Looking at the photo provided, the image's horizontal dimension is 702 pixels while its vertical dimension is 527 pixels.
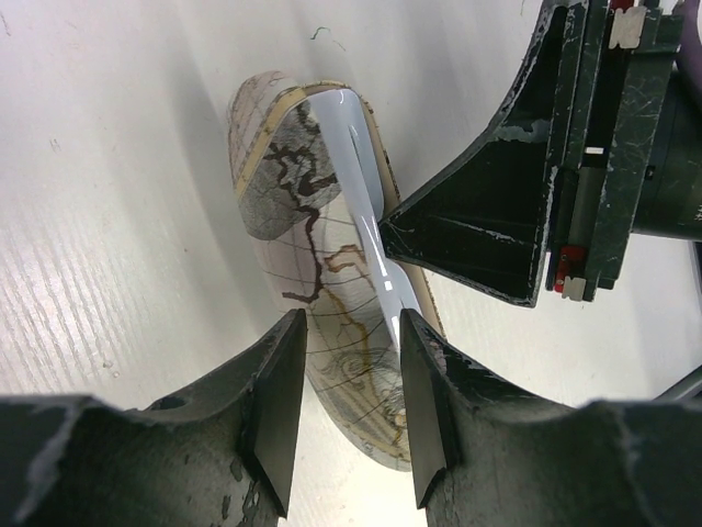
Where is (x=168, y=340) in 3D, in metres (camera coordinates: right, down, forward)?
(-0.082, 0.034, 0.186)

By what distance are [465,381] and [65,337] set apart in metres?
0.16

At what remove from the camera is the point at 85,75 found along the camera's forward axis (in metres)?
0.17

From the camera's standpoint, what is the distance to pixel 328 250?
162 mm

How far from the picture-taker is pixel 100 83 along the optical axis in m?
0.17

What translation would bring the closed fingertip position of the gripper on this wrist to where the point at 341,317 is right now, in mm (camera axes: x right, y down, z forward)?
(-4, 2, 18)

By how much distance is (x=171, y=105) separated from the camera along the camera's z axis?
0.584 feet

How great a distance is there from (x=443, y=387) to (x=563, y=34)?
0.356 feet

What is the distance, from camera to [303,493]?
21.9 cm

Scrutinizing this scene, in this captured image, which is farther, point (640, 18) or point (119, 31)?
point (119, 31)

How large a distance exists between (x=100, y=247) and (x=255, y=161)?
74 millimetres

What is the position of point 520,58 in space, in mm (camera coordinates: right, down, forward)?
(97, -121, 253)

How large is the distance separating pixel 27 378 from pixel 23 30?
5.16 inches

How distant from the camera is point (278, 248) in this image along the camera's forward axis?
168 mm

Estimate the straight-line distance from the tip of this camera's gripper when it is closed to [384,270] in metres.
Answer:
0.03

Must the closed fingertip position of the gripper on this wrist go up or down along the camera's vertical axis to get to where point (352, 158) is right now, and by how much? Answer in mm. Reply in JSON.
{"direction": "up", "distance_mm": 59}

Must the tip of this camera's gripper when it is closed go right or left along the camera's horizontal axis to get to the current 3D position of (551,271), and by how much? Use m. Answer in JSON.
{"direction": "right", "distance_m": 0.073}

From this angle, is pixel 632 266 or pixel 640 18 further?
pixel 632 266

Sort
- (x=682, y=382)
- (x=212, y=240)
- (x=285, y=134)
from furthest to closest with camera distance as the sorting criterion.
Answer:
(x=682, y=382), (x=212, y=240), (x=285, y=134)

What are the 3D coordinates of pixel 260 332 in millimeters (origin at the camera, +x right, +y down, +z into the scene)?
(-46, 33, 202)

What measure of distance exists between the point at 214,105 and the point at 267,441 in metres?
0.15

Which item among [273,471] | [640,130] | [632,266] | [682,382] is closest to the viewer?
[273,471]

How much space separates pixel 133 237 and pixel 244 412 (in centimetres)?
13.5

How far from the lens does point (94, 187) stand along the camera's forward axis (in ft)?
0.56

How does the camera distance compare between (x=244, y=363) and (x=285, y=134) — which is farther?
(x=285, y=134)

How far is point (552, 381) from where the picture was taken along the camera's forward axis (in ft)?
0.94

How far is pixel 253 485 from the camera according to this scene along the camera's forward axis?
0.07 metres
